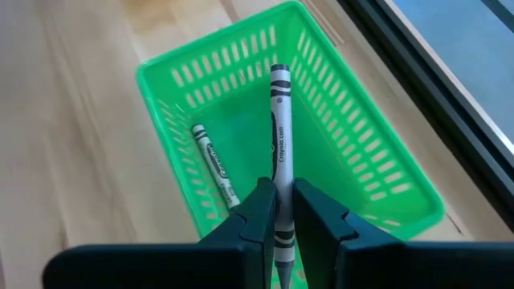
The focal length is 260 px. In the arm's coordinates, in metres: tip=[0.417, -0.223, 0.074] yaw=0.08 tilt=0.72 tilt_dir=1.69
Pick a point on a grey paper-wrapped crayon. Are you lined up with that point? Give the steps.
Grey paper-wrapped crayon: pixel (279, 137)
Going straight down, the gripper lands at: (281, 209)
Offset right in the picture ≈ -0.004 m
Offset up in the picture ≈ 0.018 m
Picture right, in the arm's axes = (cos(yaw), sin(yaw)) = (cos(0.08), sin(0.08)) = (0.997, 0.080)
Picture up, in the arm's axes = (-sin(yaw), cos(yaw)) = (-0.080, 0.997)
Move = offset right × picture right + offset up × picture up = -0.004 × (0.997, 0.080) + 0.018 × (-0.080, 0.997) = (-0.005, 0.018) m
New position = tip + move = (0.417, -0.223) + (-0.005, 0.018) = (0.412, -0.205) m
Distance to move = √((-0.005)² + 0.018²) = 0.019 m
Lined up (within 0.02 m)? 0.019 < 0.02, so yes
